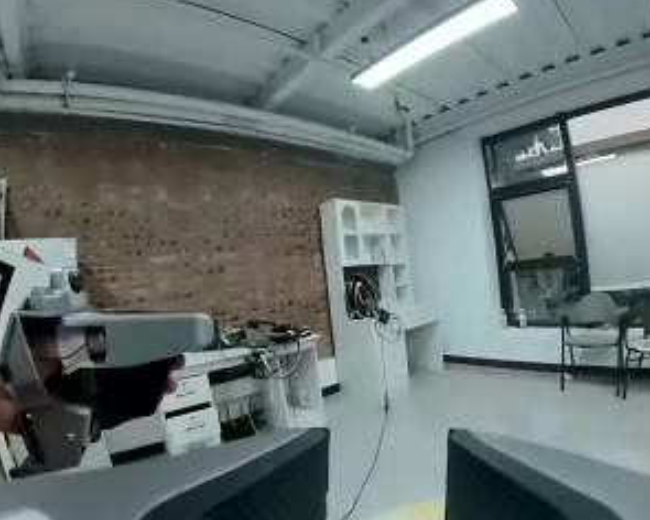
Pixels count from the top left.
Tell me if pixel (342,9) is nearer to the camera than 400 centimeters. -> Yes
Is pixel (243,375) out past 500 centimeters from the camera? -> No
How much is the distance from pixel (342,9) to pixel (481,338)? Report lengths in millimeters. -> 3242 millimeters
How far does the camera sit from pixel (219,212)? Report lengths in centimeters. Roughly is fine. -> 272 centimeters
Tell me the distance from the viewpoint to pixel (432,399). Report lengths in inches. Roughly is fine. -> 102 inches
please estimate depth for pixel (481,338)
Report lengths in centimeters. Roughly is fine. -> 323 centimeters
